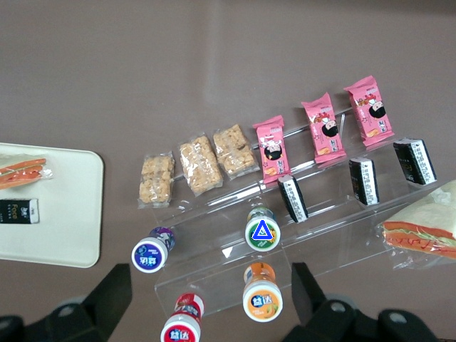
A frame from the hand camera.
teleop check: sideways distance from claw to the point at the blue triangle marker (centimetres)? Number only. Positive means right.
5.8

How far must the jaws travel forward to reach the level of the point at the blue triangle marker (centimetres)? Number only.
27.2

